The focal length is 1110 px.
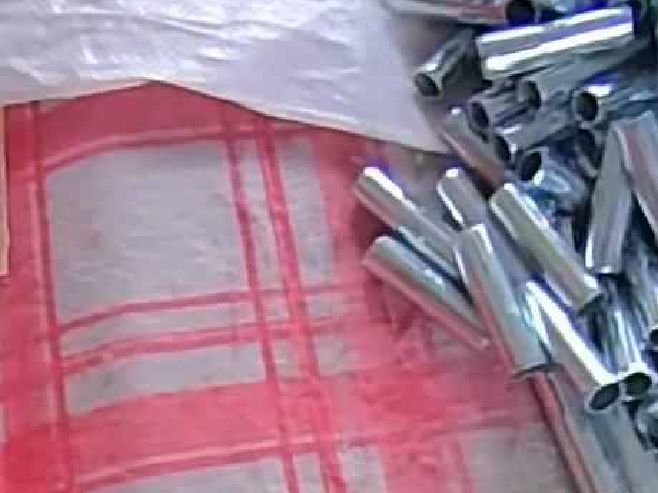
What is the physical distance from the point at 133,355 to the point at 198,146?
2.68 inches

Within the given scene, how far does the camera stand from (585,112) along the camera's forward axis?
31.6 centimetres

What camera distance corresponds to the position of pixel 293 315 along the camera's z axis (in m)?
0.314

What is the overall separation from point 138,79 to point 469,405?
136 millimetres

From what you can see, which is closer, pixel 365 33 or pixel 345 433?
pixel 345 433

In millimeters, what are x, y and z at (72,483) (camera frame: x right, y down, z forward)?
(-69, 63, 296)

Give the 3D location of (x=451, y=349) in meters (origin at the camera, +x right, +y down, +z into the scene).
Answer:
(0.034, 0.029, 0.314)

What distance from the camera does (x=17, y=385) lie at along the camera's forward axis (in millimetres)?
314

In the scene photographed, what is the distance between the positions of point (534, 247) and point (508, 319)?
26 millimetres

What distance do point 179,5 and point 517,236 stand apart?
0.123 metres

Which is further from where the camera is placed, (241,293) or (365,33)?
(365,33)

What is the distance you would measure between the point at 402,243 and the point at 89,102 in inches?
4.07

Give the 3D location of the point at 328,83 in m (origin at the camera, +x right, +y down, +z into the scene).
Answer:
(0.000, -0.049, 0.334)

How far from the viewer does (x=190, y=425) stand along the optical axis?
29.5 centimetres

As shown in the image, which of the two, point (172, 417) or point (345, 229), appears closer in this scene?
point (172, 417)

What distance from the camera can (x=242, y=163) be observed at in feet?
1.088

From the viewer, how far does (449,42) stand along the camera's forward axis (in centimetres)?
34.3

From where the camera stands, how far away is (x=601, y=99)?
31.0 centimetres

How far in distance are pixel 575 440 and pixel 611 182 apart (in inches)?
2.86

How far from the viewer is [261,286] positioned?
315 mm

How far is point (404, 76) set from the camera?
1.134 ft
